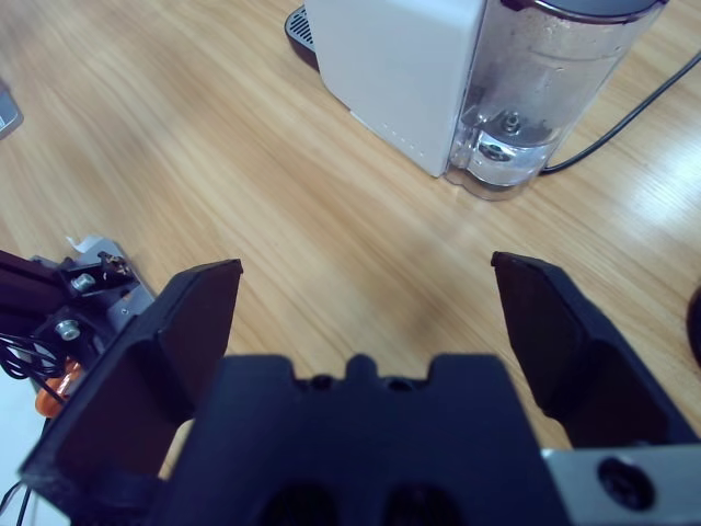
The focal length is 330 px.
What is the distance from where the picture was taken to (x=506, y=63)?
0.185 meters

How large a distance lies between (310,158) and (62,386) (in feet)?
0.984

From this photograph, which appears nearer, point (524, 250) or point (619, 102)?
point (524, 250)

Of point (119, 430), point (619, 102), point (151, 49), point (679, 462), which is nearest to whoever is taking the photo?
point (679, 462)

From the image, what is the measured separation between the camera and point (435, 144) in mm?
276

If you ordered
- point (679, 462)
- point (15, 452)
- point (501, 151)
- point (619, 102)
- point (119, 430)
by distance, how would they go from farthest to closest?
point (619, 102) > point (15, 452) > point (501, 151) > point (119, 430) > point (679, 462)

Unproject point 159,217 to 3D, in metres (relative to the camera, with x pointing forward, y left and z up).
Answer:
(0.330, 0.203, 0.062)

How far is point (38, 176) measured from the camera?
0.365 metres

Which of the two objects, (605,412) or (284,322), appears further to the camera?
(284,322)

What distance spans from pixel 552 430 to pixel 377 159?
27.4 cm

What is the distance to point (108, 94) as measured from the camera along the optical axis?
0.394 metres

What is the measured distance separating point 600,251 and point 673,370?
106 millimetres

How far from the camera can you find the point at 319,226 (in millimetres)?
311

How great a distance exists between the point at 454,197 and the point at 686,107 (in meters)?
0.259

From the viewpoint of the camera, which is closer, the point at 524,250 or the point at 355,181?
the point at 524,250

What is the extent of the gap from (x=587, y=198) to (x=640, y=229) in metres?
0.050

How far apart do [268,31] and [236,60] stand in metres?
0.059

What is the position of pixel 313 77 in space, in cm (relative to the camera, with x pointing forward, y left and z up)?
(37.1, 5.2, 23.1)

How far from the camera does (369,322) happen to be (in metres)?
0.277

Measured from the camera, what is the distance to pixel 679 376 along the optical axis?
24.2 centimetres

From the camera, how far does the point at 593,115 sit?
1.048 feet

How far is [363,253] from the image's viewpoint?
0.976 feet

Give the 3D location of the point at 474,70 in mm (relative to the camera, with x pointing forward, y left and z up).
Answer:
(205, -73, 132)
